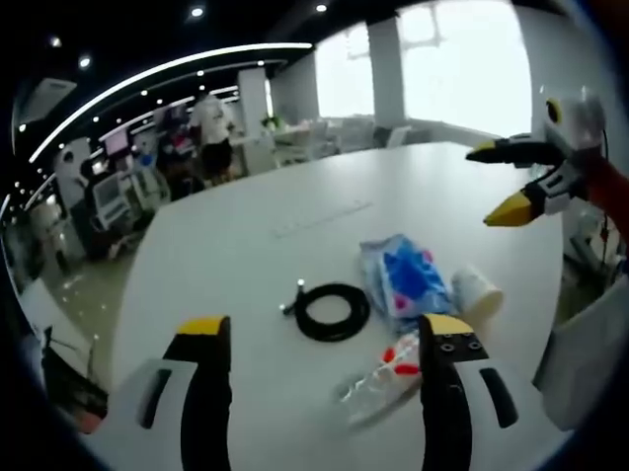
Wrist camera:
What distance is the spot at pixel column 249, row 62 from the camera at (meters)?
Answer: 3.59
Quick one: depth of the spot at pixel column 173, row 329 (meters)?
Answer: 0.28
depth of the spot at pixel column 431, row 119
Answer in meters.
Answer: 2.09
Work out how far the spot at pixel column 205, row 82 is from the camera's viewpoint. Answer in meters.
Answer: 3.90
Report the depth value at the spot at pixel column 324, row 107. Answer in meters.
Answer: 3.90
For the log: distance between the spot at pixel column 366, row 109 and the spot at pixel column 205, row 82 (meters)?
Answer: 4.35
